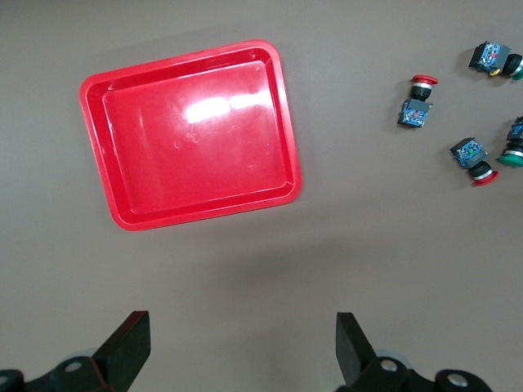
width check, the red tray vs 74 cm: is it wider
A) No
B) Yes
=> A)
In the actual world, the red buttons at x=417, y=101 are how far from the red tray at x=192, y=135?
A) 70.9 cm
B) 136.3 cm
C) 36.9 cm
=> C)
